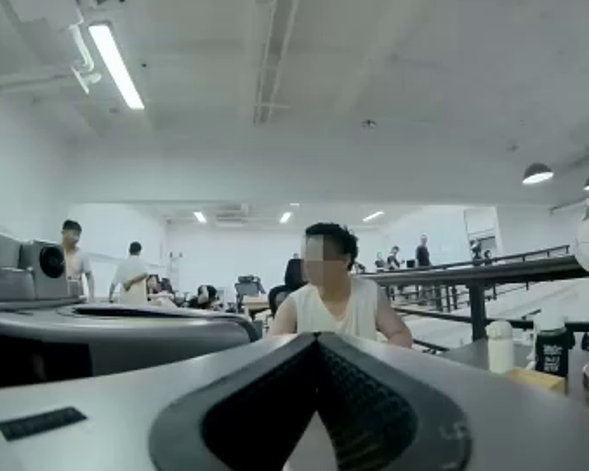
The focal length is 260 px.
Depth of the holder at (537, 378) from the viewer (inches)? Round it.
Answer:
approx. 13 inches
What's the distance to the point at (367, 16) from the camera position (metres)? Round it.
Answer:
approx. 2.08 metres
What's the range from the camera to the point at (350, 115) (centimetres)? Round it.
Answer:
approx. 365 centimetres
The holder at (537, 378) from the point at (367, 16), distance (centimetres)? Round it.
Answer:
approx. 305 centimetres
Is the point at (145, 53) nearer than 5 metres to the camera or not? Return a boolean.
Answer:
true
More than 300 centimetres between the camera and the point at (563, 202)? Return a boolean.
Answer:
true
